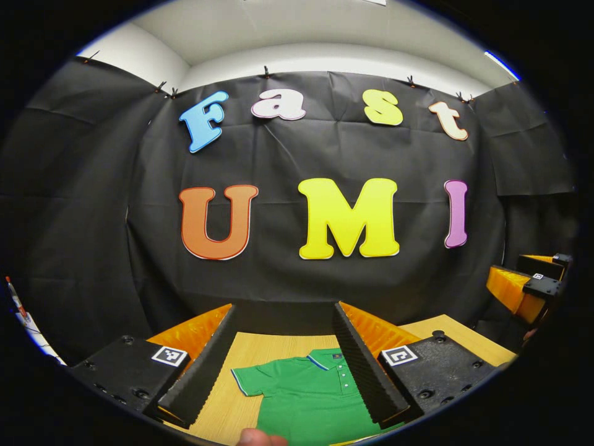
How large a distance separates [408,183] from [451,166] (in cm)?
24.8

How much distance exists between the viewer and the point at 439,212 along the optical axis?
58.7 cm

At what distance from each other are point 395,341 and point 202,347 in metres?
0.103

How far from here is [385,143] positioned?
671 millimetres

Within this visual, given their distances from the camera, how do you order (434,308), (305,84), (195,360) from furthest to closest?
(305,84) → (434,308) → (195,360)

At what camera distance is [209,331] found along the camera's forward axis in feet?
0.308

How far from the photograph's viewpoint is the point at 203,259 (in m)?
0.615

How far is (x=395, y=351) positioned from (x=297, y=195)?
0.606 metres

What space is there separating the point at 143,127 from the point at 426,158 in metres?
1.237

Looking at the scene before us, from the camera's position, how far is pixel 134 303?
20.12 inches

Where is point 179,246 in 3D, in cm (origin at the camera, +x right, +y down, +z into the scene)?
(-42.2, 9.6, 61.5)

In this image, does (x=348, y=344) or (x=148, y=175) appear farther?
(x=148, y=175)

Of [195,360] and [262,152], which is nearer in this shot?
[195,360]

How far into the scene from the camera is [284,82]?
2.330 feet

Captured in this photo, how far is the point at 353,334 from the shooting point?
0.309ft

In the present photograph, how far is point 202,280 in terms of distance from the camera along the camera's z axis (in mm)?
607

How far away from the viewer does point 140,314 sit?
20.35 inches

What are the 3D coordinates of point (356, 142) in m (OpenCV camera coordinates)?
(0.229, -0.349, 0.673)

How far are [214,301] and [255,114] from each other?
83.6 cm

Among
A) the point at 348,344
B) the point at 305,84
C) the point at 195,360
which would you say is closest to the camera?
the point at 195,360

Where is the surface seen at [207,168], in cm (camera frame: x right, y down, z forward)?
(-32.9, -22.9, 65.4)

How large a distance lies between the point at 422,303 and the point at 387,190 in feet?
1.616

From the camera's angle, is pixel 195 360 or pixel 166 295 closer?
pixel 195 360
